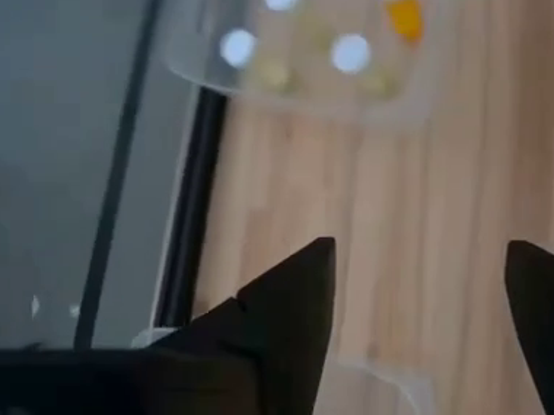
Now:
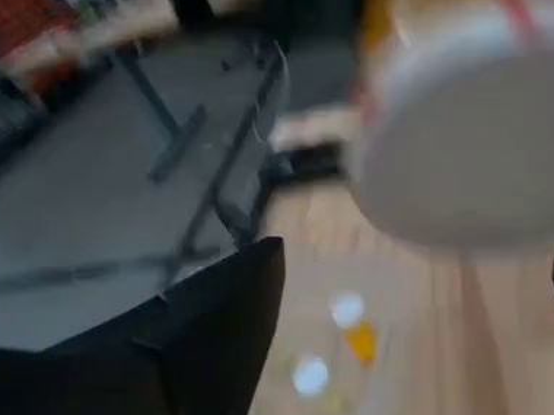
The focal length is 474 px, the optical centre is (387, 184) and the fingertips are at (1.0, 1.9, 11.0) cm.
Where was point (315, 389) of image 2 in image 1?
[356, 66]
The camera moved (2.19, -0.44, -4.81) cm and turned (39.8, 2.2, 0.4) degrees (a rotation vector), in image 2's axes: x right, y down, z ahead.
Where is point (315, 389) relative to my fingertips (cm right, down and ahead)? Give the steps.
Match in image 1: (356, 66)
Lens distortion: small, but the point shifts too little to triangulate reliably
Depth ~ 33.8 cm
Right of the camera = (x - centre x) * depth / focal length = (315 - 387) * 33.8 / 474 = -5.1 cm
Down from the camera = (y - centre y) * depth / focal length = (389 - 184) * 33.8 / 474 = 14.6 cm
From the fingertips = (right, down, depth) - fingertips = (-5.1, 14.6, 33.8) - (1.0, 1.9, 11.0) = (-6.1, 12.7, 22.8) cm
Between the fingers? no
